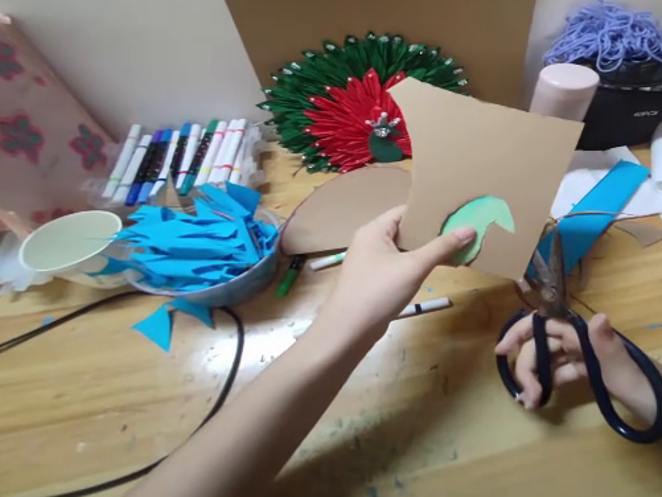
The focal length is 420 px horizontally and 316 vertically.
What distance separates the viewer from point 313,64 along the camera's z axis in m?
0.422

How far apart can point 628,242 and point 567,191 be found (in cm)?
10.0

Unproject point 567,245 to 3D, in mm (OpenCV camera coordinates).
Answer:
(230, 5, 391)

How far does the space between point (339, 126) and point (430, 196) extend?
244mm

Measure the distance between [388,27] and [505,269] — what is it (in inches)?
13.40

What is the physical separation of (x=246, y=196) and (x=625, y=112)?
1.425ft

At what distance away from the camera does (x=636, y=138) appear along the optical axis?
43.3cm

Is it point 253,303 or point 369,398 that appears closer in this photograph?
point 369,398

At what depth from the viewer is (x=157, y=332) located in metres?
0.452

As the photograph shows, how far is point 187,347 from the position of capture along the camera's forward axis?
1.438ft

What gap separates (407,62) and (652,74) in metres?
0.273

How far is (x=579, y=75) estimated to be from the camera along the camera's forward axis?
324 mm

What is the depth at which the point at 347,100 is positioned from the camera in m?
0.449

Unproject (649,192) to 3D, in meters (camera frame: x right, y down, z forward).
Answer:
(0.363, -0.071, 0.411)

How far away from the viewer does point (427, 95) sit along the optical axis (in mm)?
276

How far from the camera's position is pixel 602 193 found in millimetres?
421

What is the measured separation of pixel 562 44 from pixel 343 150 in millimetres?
304

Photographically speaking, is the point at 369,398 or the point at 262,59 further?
the point at 262,59

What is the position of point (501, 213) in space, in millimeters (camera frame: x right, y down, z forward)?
(114, -27, 277)

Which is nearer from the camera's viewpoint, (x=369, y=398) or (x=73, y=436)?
(x=369, y=398)

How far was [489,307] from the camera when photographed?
38.6cm
